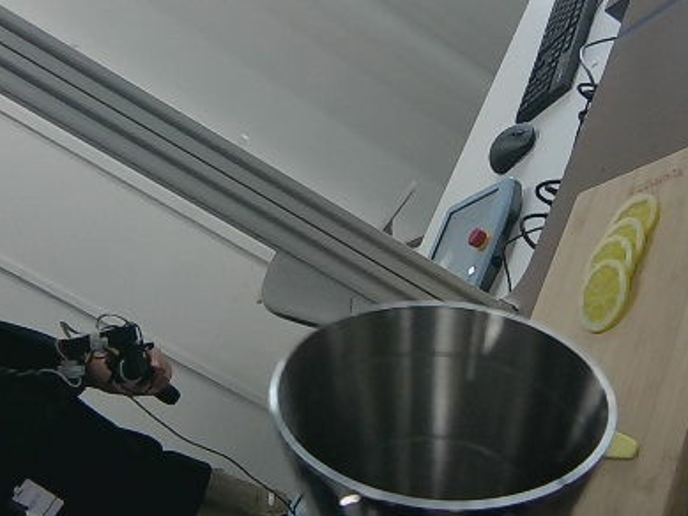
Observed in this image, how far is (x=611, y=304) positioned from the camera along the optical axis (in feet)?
2.017

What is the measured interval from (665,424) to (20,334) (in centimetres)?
149.5

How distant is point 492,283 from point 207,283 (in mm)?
1645

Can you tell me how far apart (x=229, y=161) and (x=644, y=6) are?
0.522 meters

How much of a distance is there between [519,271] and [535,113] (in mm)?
375

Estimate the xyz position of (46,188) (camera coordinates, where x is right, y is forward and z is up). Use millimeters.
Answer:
(-918, 2560, 217)

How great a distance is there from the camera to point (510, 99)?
5.072 ft

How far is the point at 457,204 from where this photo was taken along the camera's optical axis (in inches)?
54.38

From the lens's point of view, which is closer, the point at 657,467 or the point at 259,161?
the point at 657,467

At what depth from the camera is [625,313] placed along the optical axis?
23.70 inches

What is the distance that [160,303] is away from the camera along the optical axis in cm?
260.7

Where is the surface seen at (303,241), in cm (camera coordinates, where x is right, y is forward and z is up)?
(-3.6, 73.3, 1.5)

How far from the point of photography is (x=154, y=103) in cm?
71.2

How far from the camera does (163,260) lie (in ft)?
8.644

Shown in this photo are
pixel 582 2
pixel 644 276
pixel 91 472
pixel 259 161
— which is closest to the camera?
pixel 644 276

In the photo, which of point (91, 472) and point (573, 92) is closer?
point (573, 92)

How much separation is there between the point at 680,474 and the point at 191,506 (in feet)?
4.290

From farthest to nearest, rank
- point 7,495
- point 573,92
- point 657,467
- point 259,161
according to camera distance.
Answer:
1. point 573,92
2. point 7,495
3. point 259,161
4. point 657,467

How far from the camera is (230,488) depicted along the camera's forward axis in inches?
66.63

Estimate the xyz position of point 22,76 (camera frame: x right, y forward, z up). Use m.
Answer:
(-0.266, 0.680, 0.150)

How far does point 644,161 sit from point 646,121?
0.192 feet

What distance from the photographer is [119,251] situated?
8.519ft

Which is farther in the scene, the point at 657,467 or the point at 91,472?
the point at 91,472
